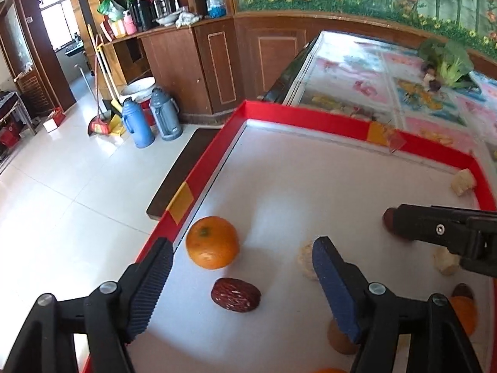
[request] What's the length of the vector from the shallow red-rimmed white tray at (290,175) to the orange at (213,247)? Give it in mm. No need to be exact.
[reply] Roughly 93 millimetres.
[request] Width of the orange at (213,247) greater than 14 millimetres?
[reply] Yes.
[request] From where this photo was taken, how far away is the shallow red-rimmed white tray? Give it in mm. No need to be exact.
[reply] Roughly 185 millimetres.
